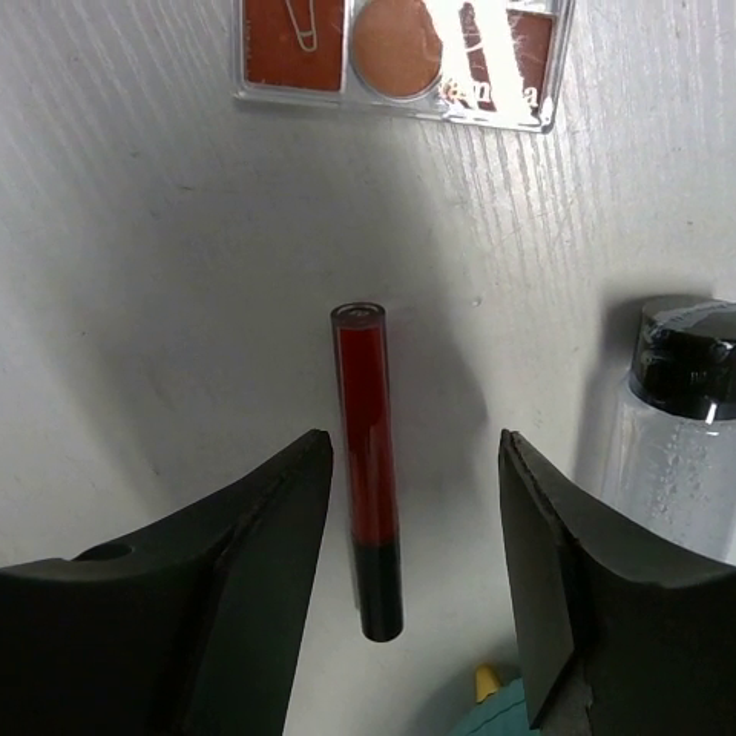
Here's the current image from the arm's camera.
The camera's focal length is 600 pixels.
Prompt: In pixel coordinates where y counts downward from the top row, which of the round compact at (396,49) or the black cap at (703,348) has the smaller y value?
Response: the round compact

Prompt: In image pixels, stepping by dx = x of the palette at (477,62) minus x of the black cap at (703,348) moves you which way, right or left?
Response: left

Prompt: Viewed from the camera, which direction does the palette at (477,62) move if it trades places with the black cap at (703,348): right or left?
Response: right

